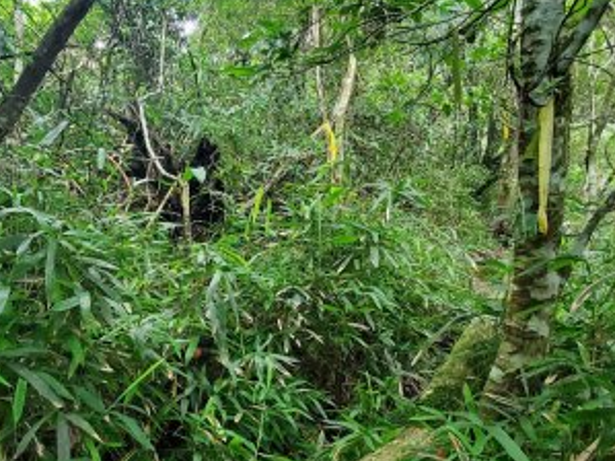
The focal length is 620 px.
### If I drew a straight line from pixel column 200, row 445 to the yellow ribbon marker at pixel column 546, row 161, how long would it be? Use m.
1.05

### Is the yellow ribbon marker at pixel column 546, row 161 nearer than 0.5 meters to the camera or not?
no

### Estimate depth: pixel column 200, row 445. Use m.
1.59

### what depth is pixel column 254, row 387 at
Use m.
1.74

